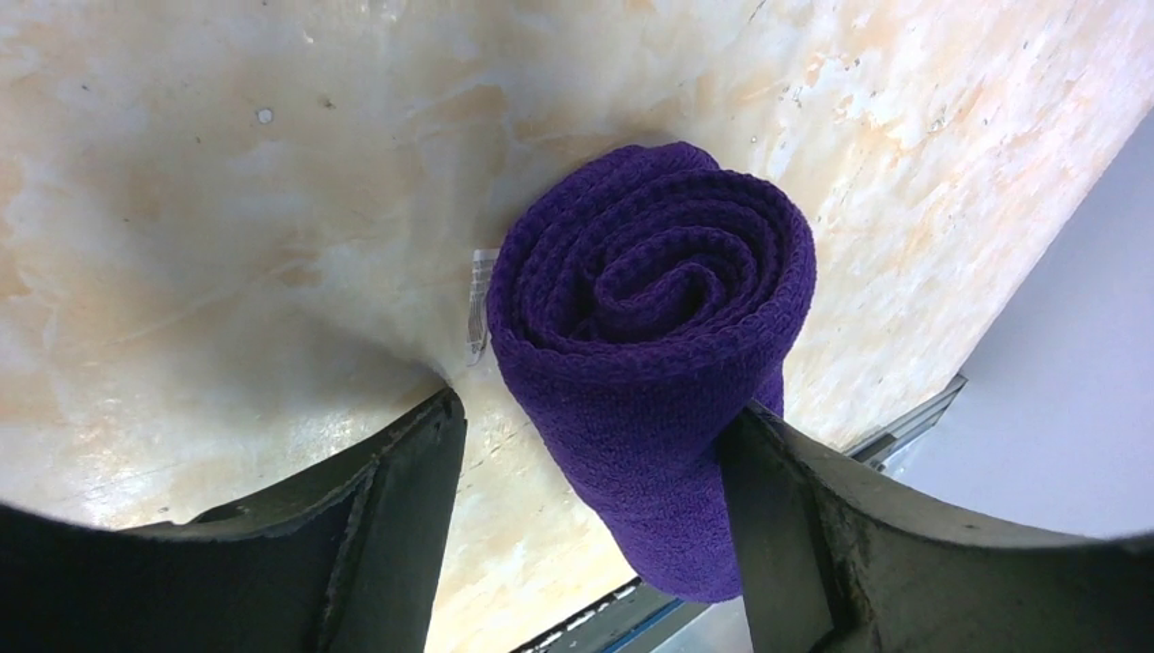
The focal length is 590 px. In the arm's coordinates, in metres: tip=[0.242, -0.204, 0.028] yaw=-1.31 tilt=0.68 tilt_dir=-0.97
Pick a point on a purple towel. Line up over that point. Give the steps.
Purple towel: pixel (655, 272)
Where the gripper would land: (586, 402)
Offset right in the image ≈ 0.016 m
Offset up in the image ≈ 0.035 m
Image right, in the arm's axes = (cos(yaw), sin(yaw)) = (cos(-1.31), sin(-1.31)) = (0.258, -0.966)
Image up, in the arm's axes = (-sin(yaw), cos(yaw)) = (0.966, 0.258)
Move = offset right · image right + offset up · image up = 0.016 · (0.258, -0.966) + 0.035 · (0.966, 0.258) = (0.038, -0.006) m
Goal = tip + move = (0.242, -0.204) + (0.038, -0.006) = (0.280, -0.210) m
Length of the move = √(0.038² + (-0.006)²) = 0.038 m
Lined up before moving (within 0.02 m)? 0.038 ≥ 0.02, so no
